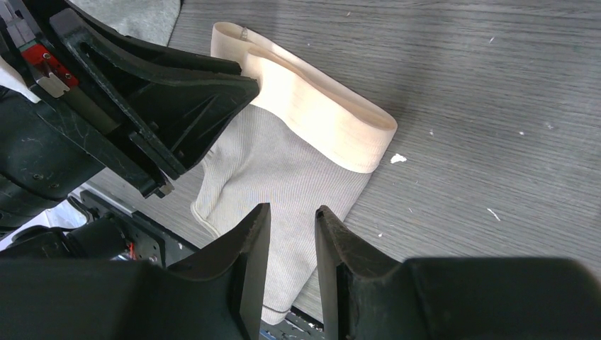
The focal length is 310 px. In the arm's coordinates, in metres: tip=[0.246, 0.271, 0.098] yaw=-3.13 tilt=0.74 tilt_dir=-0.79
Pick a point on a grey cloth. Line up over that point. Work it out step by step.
Grey cloth: at (264, 166)
Where the gripper would land: (345, 171)
Offset right in the picture ≈ -0.078 m
Offset up in the picture ≈ -0.016 m
Picture right, in the arm's axes = (cos(yaw), sin(yaw)) = (cos(-3.13), sin(-3.13)) = (-1.000, -0.012)
Picture up, in the arm's axes = (-sin(yaw), cos(yaw)) = (0.012, -1.000)
Move = offset right * picture right + offset up * picture up = -0.078 * (-1.000, -0.012) + (-0.016) * (0.012, -1.000) = (0.078, 0.017) m
New position = tip + move = (0.246, 0.271) + (0.078, 0.017) = (0.324, 0.288) m
Length of the move = sqrt(0.078^2 + 0.017^2) = 0.080 m
Lined up before the move (within 0.02 m)? 0.080 >= 0.02, so no
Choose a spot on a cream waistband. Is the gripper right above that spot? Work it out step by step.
Cream waistband: at (347, 127)
Where the gripper would land: (345, 171)
Offset right in the picture ≈ 0.000 m
Offset up in the picture ≈ 0.029 m
Picture right, in the arm's axes = (cos(yaw), sin(yaw)) = (cos(-3.13), sin(-3.13)) = (-1.000, -0.012)
Picture up, in the arm's axes = (-sin(yaw), cos(yaw)) = (0.012, -1.000)
Move = offset right * picture right + offset up * picture up = 0.000 * (-1.000, -0.012) + 0.029 * (0.012, -1.000) = (0.000, -0.029) m
New position = tip + move = (0.246, 0.271) + (0.000, -0.029) = (0.246, 0.242) m
Length of the move = sqrt(0.000^2 + (-0.029)^2) = 0.029 m
Lined up (within 0.02 m)? 0.029 >= 0.02, so no
